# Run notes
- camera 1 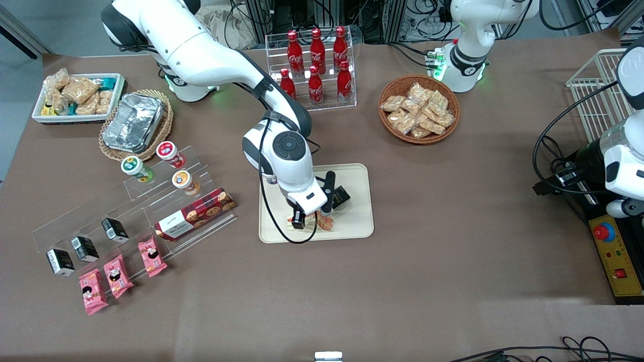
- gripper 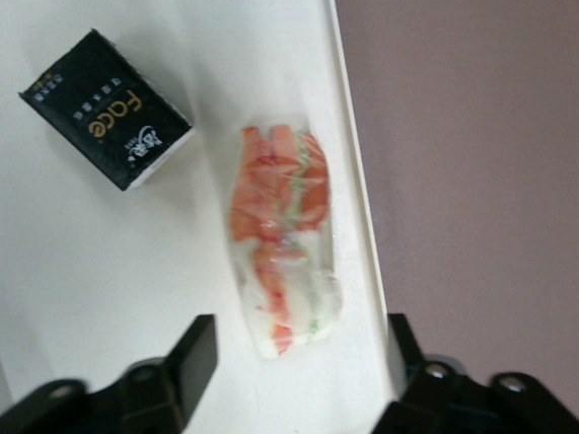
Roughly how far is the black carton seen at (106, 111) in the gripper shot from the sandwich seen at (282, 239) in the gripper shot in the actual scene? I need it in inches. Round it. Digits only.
5

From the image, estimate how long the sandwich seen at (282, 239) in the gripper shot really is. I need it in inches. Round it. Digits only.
6

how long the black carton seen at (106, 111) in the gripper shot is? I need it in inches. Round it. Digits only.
3

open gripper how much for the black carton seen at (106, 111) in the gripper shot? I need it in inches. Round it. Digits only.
2

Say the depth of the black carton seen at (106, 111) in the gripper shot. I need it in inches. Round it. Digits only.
8

